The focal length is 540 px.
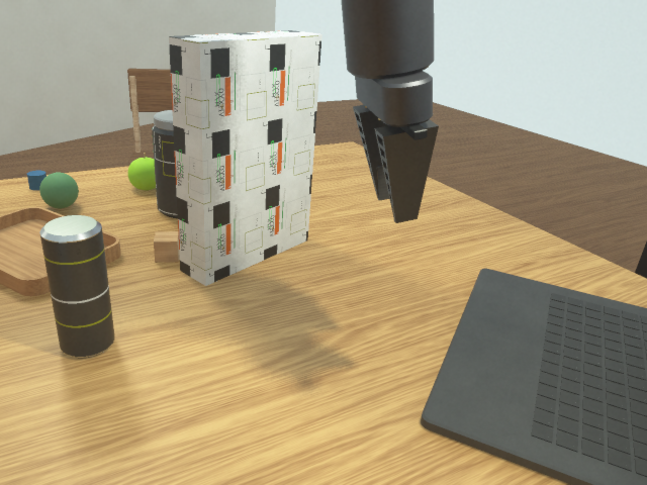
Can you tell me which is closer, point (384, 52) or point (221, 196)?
point (384, 52)

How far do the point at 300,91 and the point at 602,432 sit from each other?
0.48 meters

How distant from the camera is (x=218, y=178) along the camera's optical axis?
609 mm

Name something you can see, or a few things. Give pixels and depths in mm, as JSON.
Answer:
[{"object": "tray", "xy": [12, 249], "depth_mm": 691}, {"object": "laptop", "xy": [580, 384], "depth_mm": 527}, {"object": "box", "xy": [243, 146], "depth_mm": 622}]

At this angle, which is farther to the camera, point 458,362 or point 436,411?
point 458,362

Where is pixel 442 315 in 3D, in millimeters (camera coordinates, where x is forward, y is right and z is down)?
(637, 137, 85)

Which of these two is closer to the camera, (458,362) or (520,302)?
(458,362)

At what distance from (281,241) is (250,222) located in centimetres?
7.7

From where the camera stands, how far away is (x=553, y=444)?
0.46m

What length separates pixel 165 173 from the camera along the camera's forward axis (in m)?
0.79

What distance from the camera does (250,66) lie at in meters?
0.59

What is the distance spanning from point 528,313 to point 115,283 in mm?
489

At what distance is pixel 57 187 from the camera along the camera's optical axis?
79.2cm

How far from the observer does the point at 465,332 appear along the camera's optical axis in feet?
1.93

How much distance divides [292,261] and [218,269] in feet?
0.37

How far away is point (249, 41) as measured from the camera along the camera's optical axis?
57.7cm

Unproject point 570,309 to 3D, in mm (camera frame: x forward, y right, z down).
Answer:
(647, 286, 78)

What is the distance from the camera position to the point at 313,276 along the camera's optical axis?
0.70 metres
